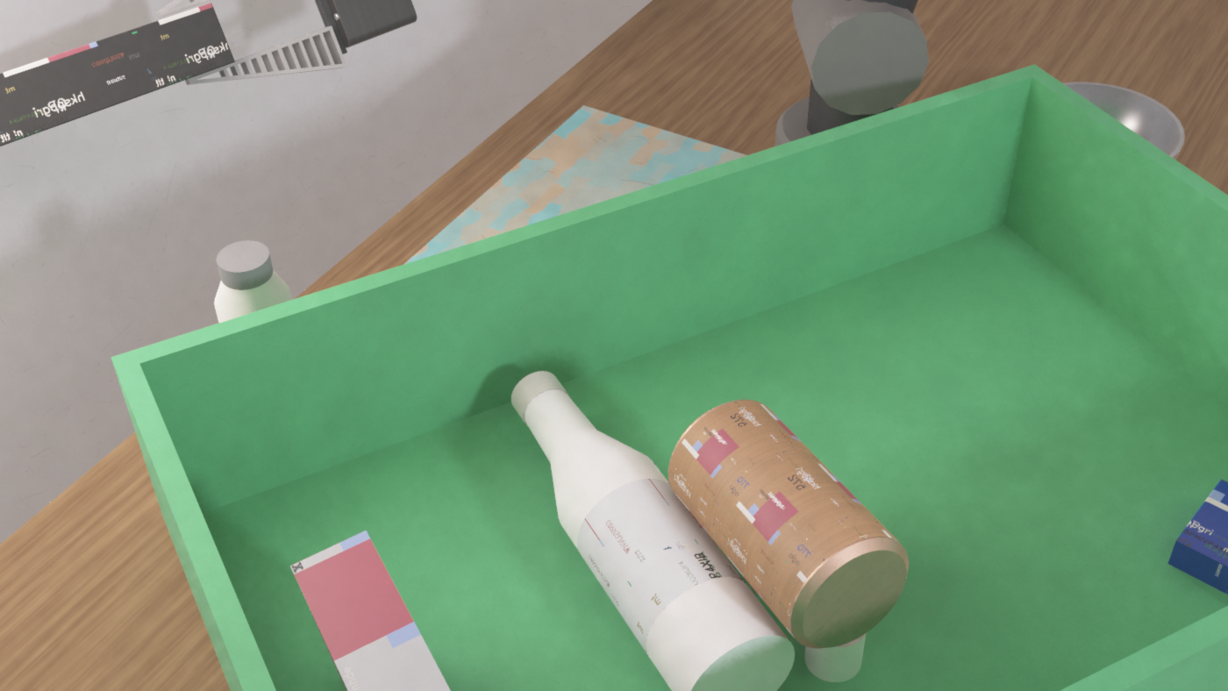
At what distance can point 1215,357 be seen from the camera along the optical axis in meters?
0.871

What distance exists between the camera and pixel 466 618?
0.763 meters

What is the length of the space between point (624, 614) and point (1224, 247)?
1.340 feet

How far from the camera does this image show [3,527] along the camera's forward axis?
110.7 cm

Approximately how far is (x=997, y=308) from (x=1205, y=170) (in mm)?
242

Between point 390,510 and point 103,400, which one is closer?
point 390,510

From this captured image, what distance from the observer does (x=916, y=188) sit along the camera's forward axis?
0.950 meters

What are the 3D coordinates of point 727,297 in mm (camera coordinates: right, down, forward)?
(72, -30, 925)

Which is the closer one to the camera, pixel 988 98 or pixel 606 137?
pixel 988 98

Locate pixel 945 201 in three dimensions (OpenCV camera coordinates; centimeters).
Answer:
(22.0, -9.6, 97.1)

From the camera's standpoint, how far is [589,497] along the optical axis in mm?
755

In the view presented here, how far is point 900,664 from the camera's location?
73.7 centimetres

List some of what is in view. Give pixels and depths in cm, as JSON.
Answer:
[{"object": "bottle", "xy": [653, 554], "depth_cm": 71.8}]

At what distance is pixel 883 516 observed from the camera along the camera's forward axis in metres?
0.813

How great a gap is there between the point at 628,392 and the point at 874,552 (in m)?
0.263

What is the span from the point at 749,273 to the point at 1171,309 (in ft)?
0.846

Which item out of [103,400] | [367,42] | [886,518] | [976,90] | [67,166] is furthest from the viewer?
[367,42]

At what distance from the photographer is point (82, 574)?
795mm
